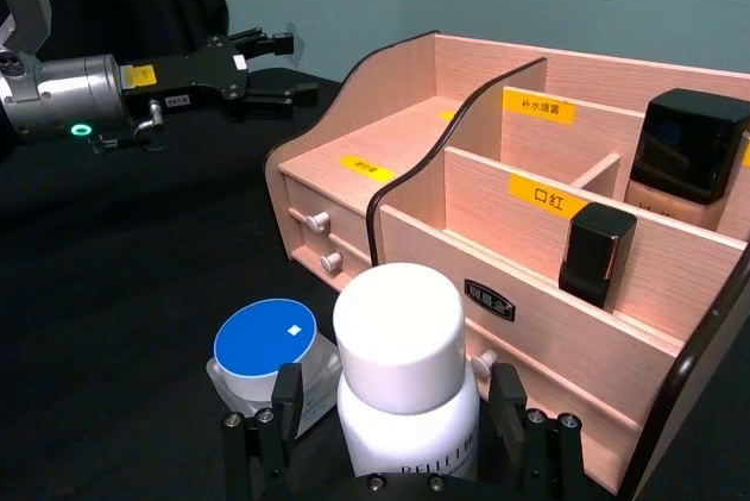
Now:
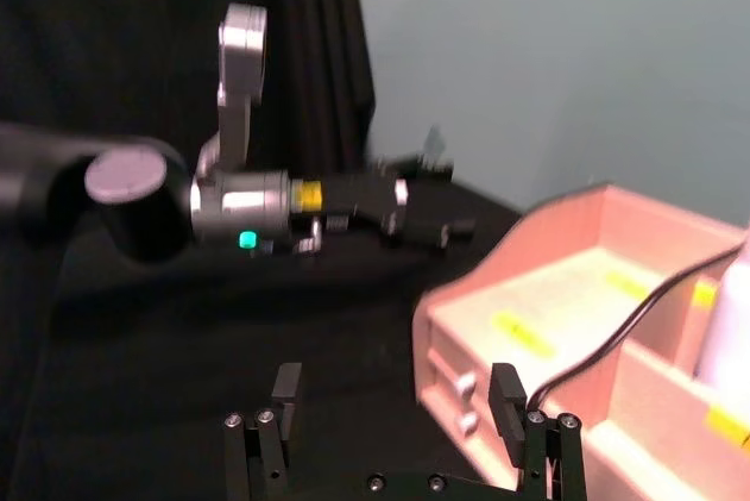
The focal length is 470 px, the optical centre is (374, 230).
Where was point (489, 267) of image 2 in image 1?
[332, 117]
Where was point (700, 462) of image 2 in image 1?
[511, 229]
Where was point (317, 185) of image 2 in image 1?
[150, 67]
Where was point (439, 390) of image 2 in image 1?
[306, 241]
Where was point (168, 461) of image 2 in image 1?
[39, 361]
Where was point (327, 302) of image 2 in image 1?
[194, 199]
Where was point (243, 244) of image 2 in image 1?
[76, 132]
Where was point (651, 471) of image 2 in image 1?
[481, 253]
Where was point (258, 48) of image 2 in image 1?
out of view
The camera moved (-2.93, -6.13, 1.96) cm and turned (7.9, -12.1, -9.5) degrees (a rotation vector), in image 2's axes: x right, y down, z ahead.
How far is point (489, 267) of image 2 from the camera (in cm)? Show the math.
Same point in image 1: (332, 117)
Lens distortion: small
With the camera's turn undone = (332, 117) rotated by (-7.9, 12.1, 9.5) degrees = (445, 186)
Disparity in y = 186 - 267 = -81 px
Pixels from centre = 186 - 230 = -44 px
Depth = (focal length * move down - pixels from centre * move ahead) / disparity = (470 * (-6.13) - (-44) * 1.96) / (-81) = (-2881.1 - (-86.24)) / (-81) = -2794.86 / (-81) = 34.5 cm
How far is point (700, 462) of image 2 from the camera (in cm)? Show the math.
Same point in image 1: (511, 229)
Lens distortion: small
With the camera's turn undone = (511, 229) rotated by (-7.9, 12.1, 9.5) degrees = (622, 331)
Disparity in y = 331 - 462 = -131 px
Pixels from centre = 331 - 230 = 101 px
Depth = (focal length * move down - pixels from centre * move ahead) / disparity = (470 * (-6.13) - 101 * 1.96) / (-131) = (-2881.1 - 197.96) / (-131) = -3079.06 / (-131) = 23.5 cm
